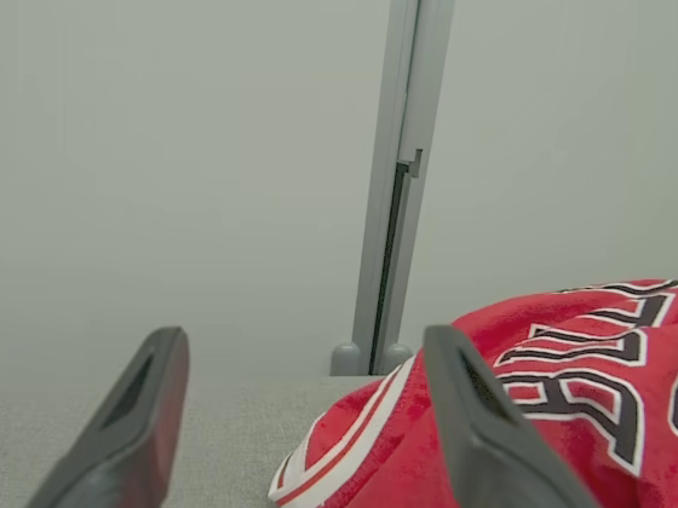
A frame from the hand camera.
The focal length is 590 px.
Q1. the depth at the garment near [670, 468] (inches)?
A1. About 7.6 inches.

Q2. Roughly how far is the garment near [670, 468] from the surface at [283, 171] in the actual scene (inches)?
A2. About 22.1 inches.

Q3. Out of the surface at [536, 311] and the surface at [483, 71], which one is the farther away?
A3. The surface at [483, 71].

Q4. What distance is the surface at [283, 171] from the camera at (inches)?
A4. About 27.5 inches.

